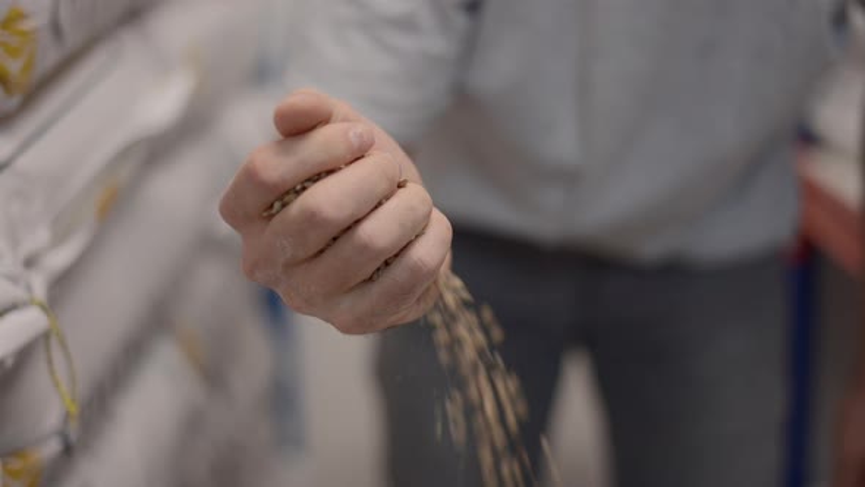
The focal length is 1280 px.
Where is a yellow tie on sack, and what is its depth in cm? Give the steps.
Pixel: (53, 371)
Edges: (41, 299), (75, 423)
Span in pixels = sqrt((75 - 41)^2 + (423 - 299)^2) = 129 px
Real span ≈ 7.5 cm
Depth = focal length * real span / span in pixels = 1280 * 7.5 / 129 = 74.4 cm
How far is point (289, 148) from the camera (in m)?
0.629
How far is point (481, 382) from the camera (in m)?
0.765
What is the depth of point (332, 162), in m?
0.631
